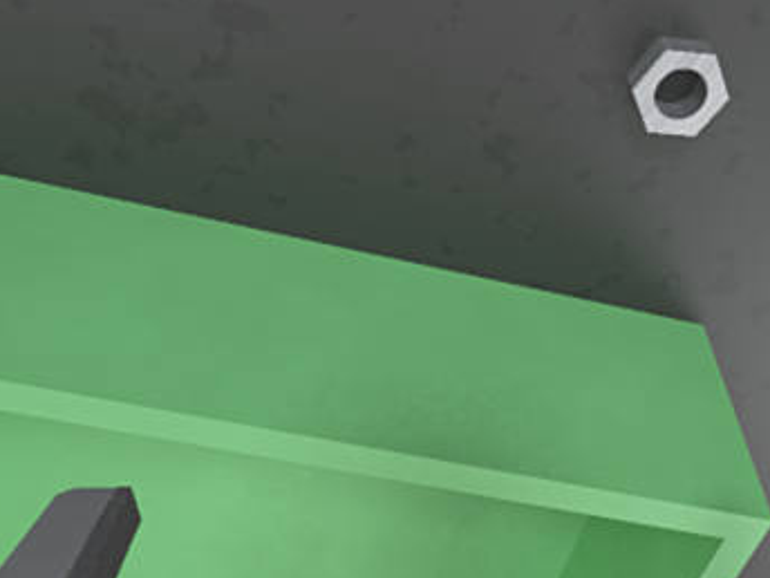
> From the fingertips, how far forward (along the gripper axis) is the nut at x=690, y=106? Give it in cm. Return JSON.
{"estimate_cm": 8.6}
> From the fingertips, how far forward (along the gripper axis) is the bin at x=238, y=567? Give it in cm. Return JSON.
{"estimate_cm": 8.7}
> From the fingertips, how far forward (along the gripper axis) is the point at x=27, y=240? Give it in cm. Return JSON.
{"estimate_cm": 6.9}
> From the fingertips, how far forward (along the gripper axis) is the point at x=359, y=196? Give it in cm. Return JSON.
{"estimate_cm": 9.0}
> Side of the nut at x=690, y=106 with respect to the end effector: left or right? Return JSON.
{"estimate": "right"}
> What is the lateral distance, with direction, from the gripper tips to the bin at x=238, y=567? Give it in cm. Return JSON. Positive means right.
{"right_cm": -7.1}
